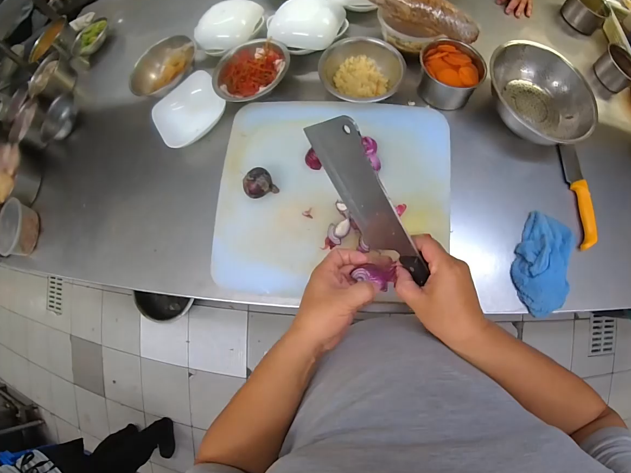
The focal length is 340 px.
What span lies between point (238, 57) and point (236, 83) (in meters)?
0.064

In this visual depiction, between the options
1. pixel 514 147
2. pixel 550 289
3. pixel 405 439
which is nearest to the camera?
pixel 405 439

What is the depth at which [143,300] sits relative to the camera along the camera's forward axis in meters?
1.525

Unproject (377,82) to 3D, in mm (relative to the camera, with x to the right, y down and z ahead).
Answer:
(108, -294, 580)

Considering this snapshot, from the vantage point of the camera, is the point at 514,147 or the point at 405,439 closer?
the point at 405,439

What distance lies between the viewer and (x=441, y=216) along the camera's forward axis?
0.510 m

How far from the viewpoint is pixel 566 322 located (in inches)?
49.30

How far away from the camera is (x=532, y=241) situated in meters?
0.493

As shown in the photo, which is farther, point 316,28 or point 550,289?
point 316,28

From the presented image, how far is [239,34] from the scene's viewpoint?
62.1 centimetres

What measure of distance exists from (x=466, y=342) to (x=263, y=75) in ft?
1.917

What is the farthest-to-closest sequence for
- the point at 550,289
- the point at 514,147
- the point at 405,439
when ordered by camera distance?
the point at 514,147
the point at 550,289
the point at 405,439

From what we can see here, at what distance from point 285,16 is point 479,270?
635mm

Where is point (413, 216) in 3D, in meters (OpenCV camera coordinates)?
(0.154, -0.032, 0.514)

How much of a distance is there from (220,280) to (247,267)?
5.4 cm

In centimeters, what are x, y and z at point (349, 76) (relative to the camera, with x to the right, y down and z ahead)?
(5.6, -31.2, 60.1)

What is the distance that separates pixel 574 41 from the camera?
610 millimetres

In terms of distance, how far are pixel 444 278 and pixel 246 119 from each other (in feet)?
1.506

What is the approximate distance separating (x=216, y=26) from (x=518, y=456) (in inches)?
34.71

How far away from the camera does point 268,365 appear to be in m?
0.369

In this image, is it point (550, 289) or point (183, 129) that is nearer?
point (550, 289)

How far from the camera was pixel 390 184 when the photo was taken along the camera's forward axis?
52.8 cm

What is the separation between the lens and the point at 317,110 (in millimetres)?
583
